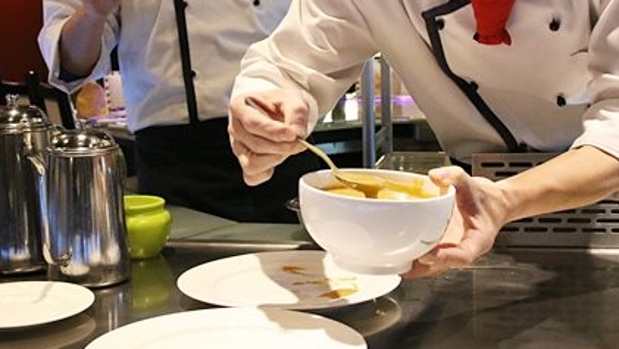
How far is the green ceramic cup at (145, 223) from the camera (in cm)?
141.6
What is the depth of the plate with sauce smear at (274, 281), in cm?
121.8
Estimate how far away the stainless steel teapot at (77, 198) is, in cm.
129.0
